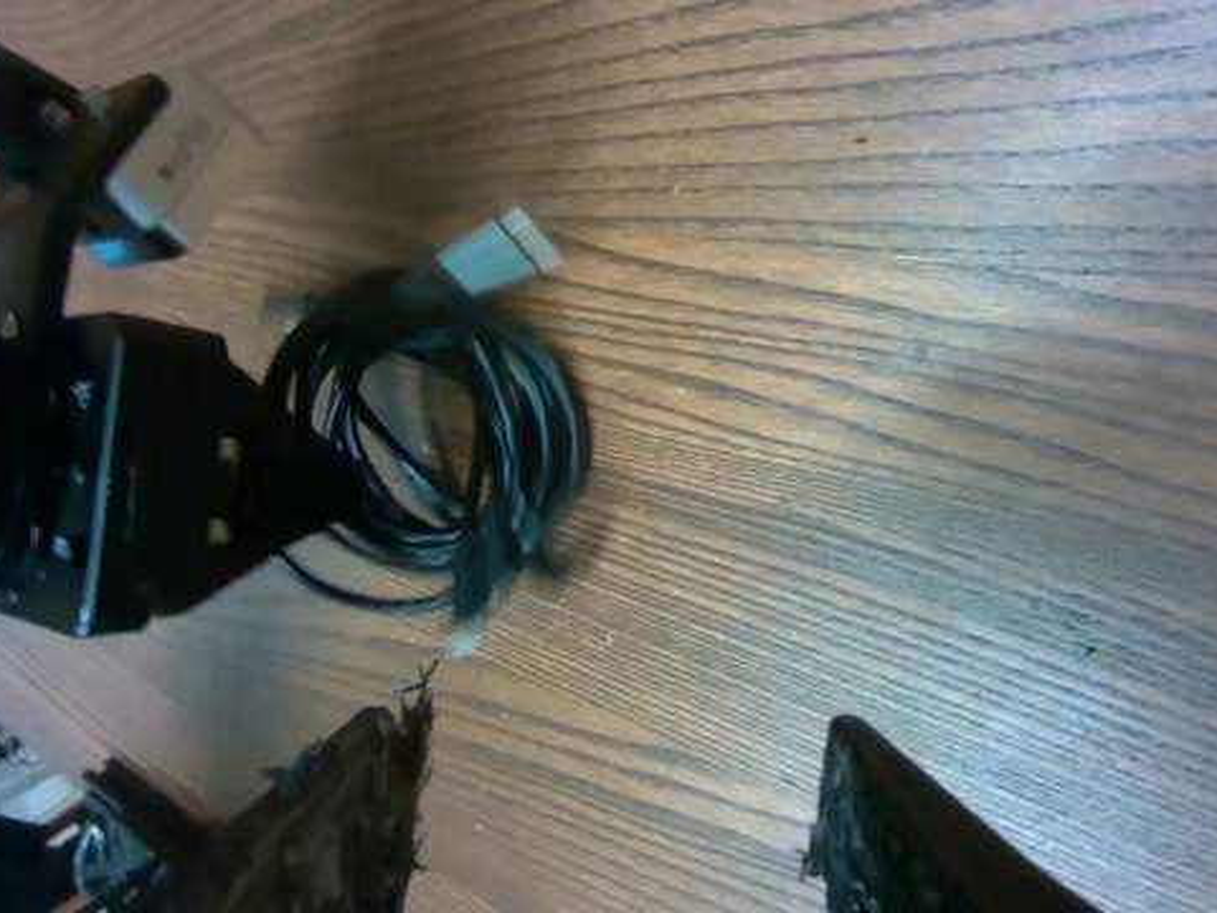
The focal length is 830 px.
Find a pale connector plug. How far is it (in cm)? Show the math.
Location: (498, 249)
Edges: (479, 224), (511, 282)
Span in pixels = √((511 - 479)² + (282 - 224)²) = 66 px
Actual span ≈ 2.2 cm
Depth = focal length · actual span / span in pixels = 830 · 2.2 / 66 = 27.7 cm
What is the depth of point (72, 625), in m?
0.17
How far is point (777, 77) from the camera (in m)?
0.20
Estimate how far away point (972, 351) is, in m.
0.19
